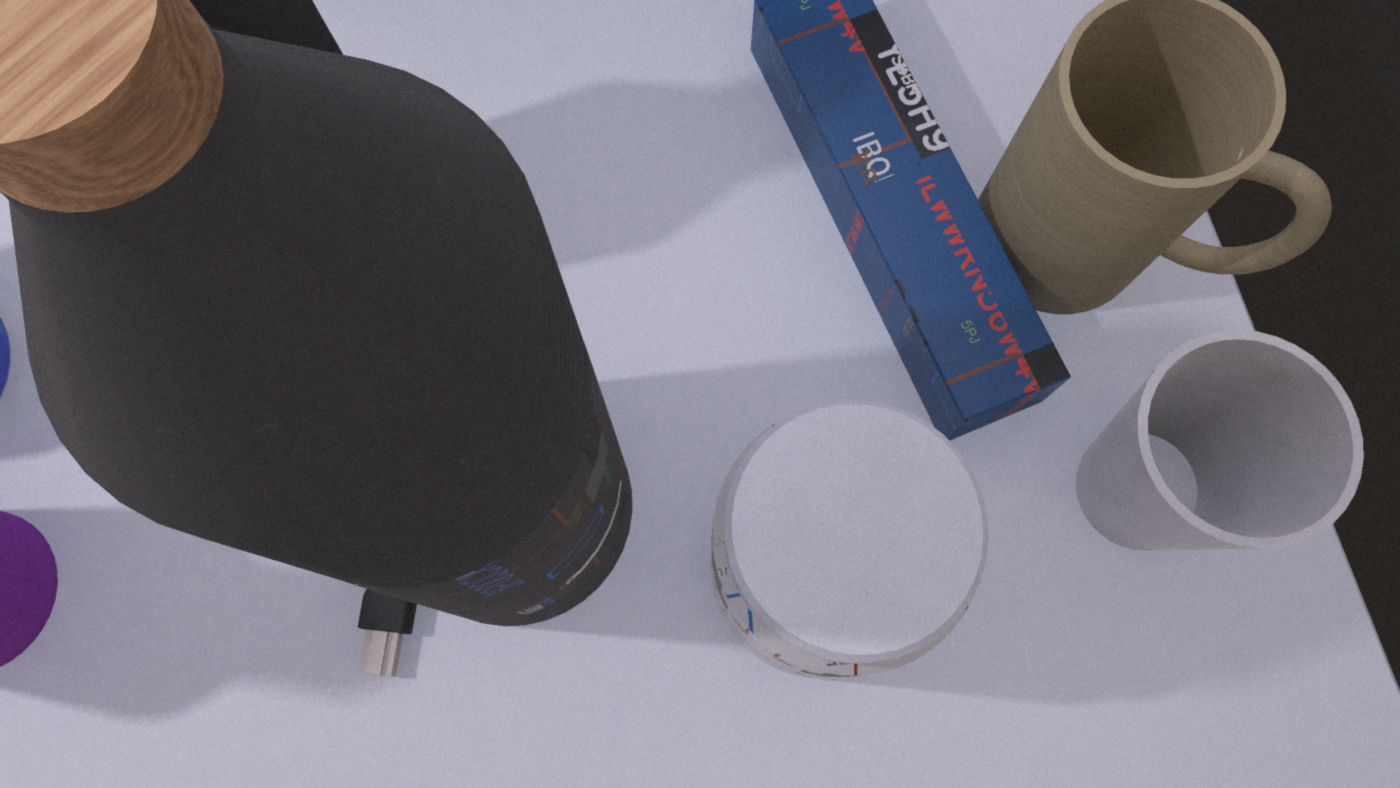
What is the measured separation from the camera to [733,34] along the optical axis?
463mm

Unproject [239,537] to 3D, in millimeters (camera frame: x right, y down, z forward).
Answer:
(-73, 23, 175)

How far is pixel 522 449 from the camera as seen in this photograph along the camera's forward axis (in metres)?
0.203

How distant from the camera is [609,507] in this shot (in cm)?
33.4

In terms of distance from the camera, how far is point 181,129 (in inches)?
4.76

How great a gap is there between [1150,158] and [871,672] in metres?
0.228

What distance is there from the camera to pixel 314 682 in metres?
0.396

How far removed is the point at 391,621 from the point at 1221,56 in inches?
13.10

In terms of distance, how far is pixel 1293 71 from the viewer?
846 millimetres

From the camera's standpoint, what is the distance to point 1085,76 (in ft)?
1.253

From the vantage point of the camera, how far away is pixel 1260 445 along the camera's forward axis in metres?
0.371

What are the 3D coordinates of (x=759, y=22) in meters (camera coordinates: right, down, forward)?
(0.023, -0.145, 0.432)

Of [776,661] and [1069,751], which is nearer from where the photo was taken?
[776,661]

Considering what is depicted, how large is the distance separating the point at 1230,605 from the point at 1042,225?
0.512ft

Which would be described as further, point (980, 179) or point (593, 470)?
point (980, 179)

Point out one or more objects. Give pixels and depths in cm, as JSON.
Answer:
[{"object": "bottle", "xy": [302, 310], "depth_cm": 14.7}, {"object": "jar", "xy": [847, 540], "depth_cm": 29.9}]

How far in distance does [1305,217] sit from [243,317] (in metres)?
0.330

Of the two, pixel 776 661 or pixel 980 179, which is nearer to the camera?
pixel 776 661
